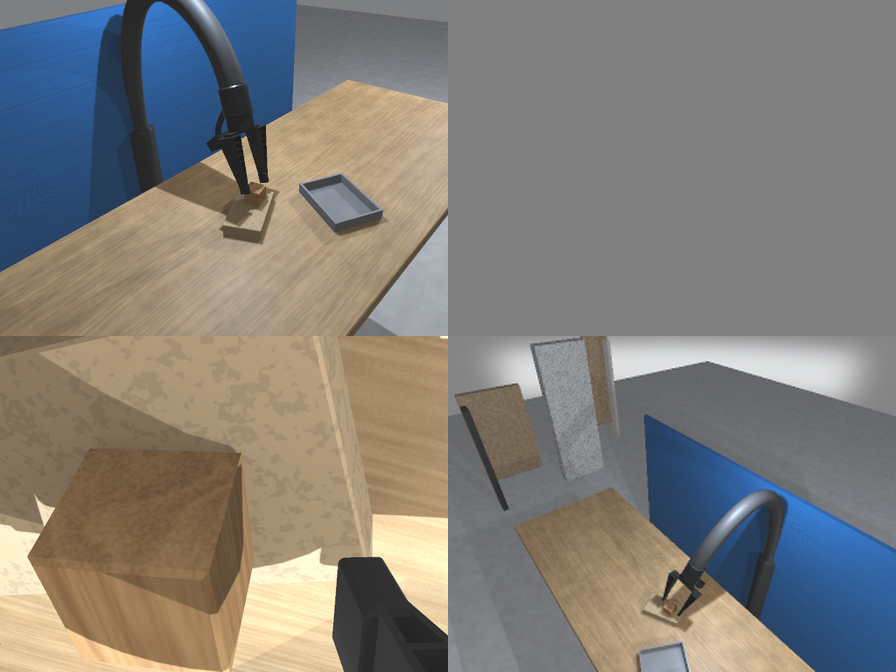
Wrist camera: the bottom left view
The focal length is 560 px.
How far away from the viewer does the spot at (281, 616) sit, in cm? Format: JSON
Answer: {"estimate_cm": 20.6}
how far the spot at (273, 620) from the box seen at (141, 397)
Report lengths in cm. Format: JSON
Answer: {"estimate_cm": 11.7}
Tell me the distance from the viewpoint to the cube seen at (150, 558). Report lengths in cm. Format: JSON
Answer: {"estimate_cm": 10.2}
Report the depth value at the box seen at (141, 397). Report lengths in cm. Format: JSON
Answer: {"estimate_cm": 11.8}
